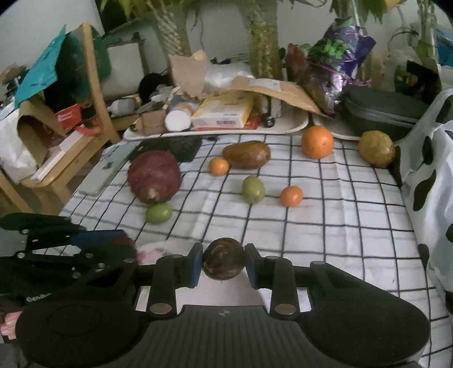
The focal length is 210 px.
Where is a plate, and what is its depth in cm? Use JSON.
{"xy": [158, 250], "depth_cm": 21.6}
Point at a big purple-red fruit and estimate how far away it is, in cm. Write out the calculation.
Position in the image: (154, 177)
Opposite edges: (147, 151), (161, 202)
Span in pixels = sqrt((161 - 147)**2 + (202 - 151)**2) = 53 px
Physical span ~ 7.2 cm
Depth = focal length * physical span / span in pixels = 210 * 7.2 / 53 = 28.5 cm
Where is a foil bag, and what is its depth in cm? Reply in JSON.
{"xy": [337, 65], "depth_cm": 29.5}
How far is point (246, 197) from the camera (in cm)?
26.7
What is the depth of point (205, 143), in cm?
39.4
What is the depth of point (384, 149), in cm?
24.2
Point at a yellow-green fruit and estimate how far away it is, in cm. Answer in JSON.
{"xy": [376, 149], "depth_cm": 25.1}
